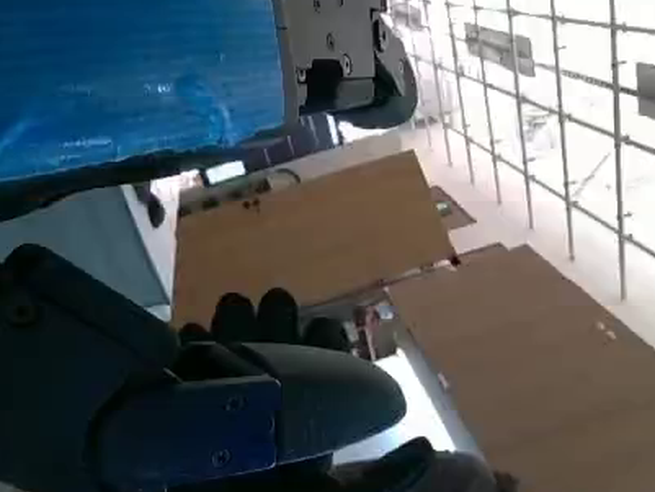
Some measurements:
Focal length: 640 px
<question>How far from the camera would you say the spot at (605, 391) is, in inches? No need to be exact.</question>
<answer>95 inches</answer>
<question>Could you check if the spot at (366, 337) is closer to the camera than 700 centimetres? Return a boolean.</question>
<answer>True</answer>
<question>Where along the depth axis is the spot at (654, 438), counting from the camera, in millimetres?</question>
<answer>2178 millimetres</answer>
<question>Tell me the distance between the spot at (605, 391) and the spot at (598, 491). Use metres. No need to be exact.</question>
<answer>0.46 metres</answer>
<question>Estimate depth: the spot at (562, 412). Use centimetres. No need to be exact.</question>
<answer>237 centimetres</answer>
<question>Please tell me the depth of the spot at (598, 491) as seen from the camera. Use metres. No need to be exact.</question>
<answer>2.05 metres</answer>
